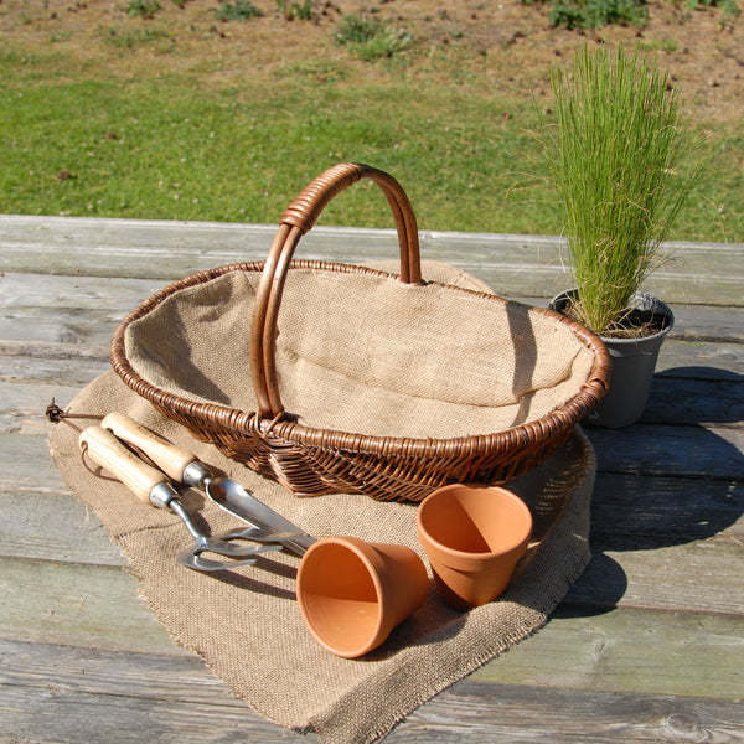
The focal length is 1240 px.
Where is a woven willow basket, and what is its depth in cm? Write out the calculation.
Position in the image: (361, 365)
Endpoints: (115, 335), (599, 398)
Apparent size = √((599 − 115)² + (398 − 335)²) = 488 px
True size ≈ 50.5 cm
Distance = focal length × true size / apparent size = 1240 × 50.5 / 488 = 128.3 cm
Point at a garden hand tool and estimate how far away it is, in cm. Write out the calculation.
Position in the image: (212, 486)
Endpoints: (108, 414), (306, 548)
Apparent size = √((306 − 108)² + (548 − 414)²) = 239 px
True size ≈ 21.7 cm
Distance = focal length × true size / apparent size = 1240 × 21.7 / 239 = 112.6 cm
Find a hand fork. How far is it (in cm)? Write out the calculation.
Position in the image: (163, 499)
Endpoints: (83, 432), (239, 566)
Apparent size = √((239 − 83)² + (566 − 432)²) = 206 px
True size ≈ 18.7 cm
Distance = focal length × true size / apparent size = 1240 × 18.7 / 206 = 112.6 cm
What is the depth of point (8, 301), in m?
1.556
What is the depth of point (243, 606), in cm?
103.6
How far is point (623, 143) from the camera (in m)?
1.149
